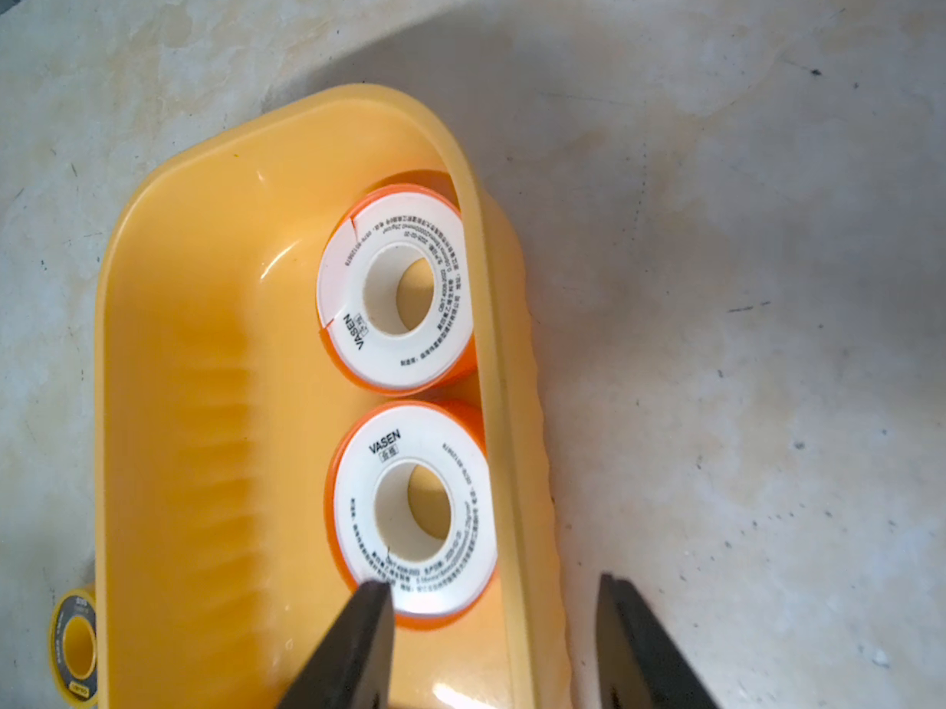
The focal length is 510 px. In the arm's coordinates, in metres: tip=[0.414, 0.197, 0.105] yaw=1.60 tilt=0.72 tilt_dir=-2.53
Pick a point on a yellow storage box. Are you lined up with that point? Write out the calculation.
Yellow storage box: pixel (197, 425)
Spot straight below the gripper: (530, 561)
Gap right in the picture ≈ -0.155 m
Gap up in the picture ≈ 0.022 m
Picture right, in the arm's axes = (cos(yaw), sin(yaw)) = (cos(1.60), sin(1.60)) = (-0.029, 1.000)
Picture up, in the arm's axes = (-sin(yaw), cos(yaw)) = (-1.000, -0.029)
Move = gap right × picture right + gap up × picture up = -0.155 × (-0.029, 1.000) + 0.022 × (-1.000, -0.029) = (-0.018, -0.156) m
Target = tip + move = (0.414, 0.197) + (-0.018, -0.156) = (0.396, 0.041) m
Length of the move = √((-0.018)² + (-0.156)²) = 0.157 m
Lined up (within 0.02 m)? 0.157 ≥ 0.02, so no
